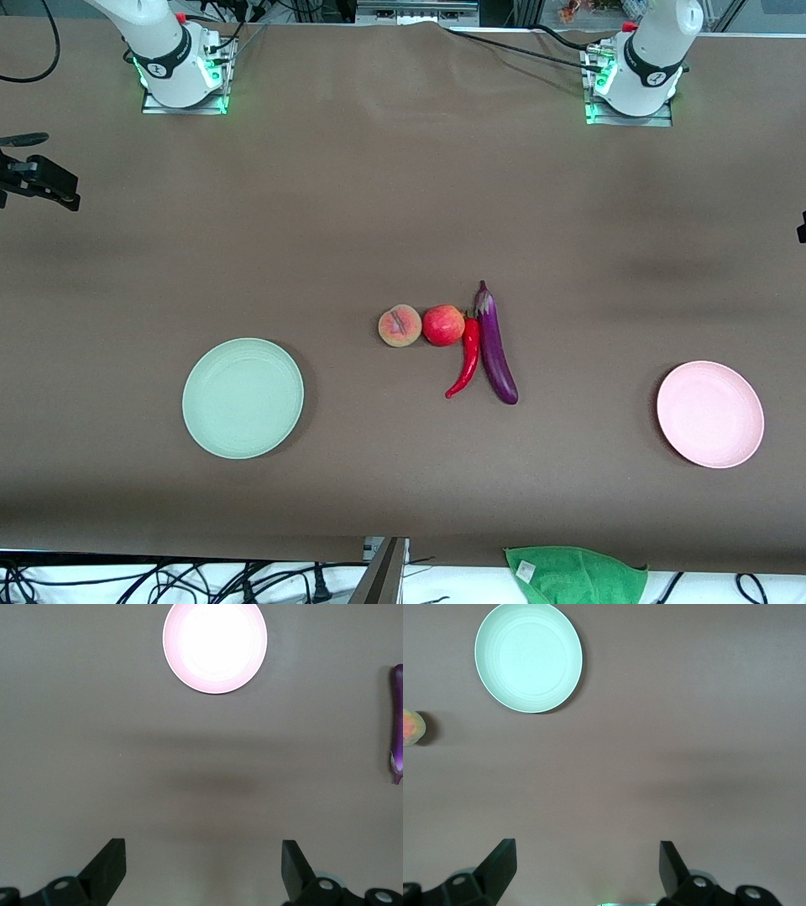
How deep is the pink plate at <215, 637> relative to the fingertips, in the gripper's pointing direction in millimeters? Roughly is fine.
About 371 millimetres
